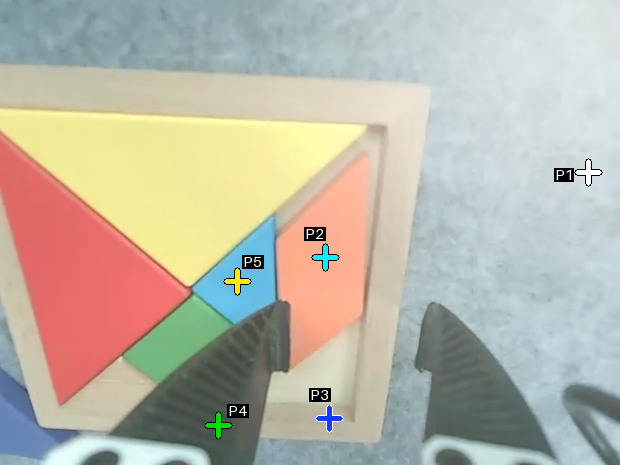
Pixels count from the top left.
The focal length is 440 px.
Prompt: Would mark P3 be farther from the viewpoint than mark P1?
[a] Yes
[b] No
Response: a

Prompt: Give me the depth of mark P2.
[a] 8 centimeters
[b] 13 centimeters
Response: b

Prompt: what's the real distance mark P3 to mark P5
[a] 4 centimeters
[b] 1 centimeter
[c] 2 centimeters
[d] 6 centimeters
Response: d

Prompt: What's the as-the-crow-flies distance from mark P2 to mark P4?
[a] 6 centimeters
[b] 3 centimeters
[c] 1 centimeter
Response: a

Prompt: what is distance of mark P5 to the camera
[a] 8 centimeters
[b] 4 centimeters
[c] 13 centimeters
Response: c

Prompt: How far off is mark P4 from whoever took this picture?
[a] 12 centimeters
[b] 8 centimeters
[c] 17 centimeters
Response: b

